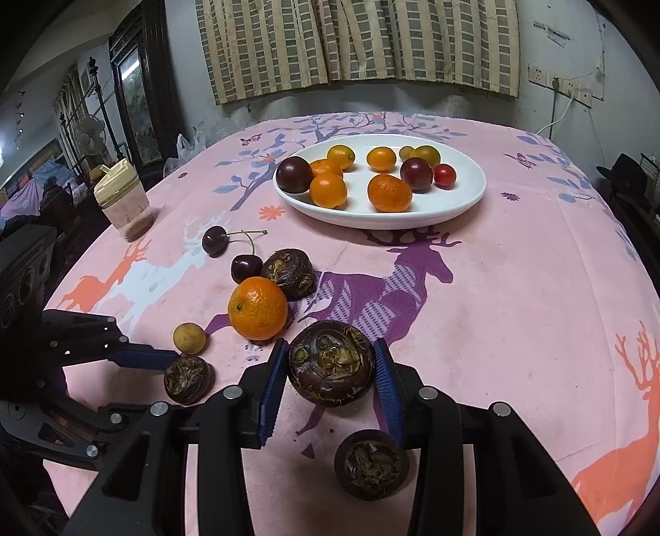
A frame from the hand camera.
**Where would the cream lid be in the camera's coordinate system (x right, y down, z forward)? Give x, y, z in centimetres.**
(-30.0, -15.7, 25.8)

